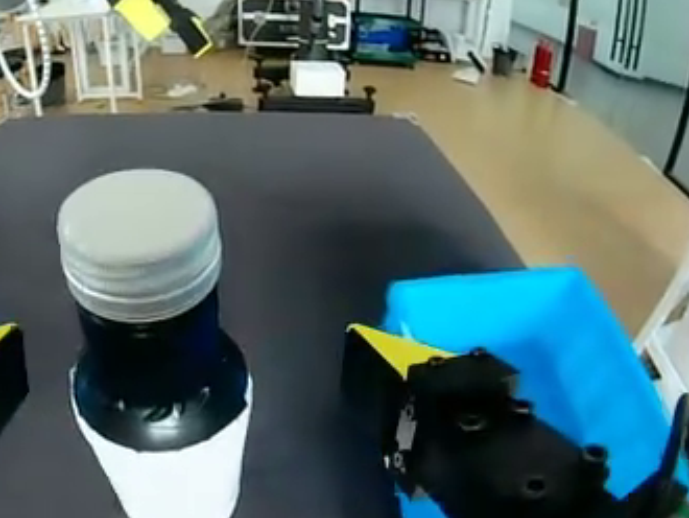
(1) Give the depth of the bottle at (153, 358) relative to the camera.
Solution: It's roughly 0.102 m from the lens.
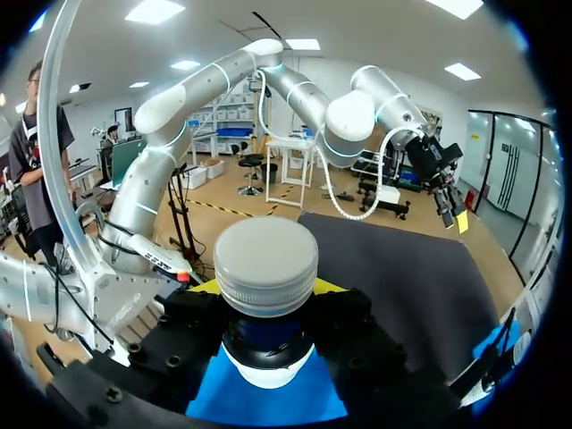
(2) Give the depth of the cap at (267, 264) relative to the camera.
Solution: It's roughly 0.070 m from the lens.
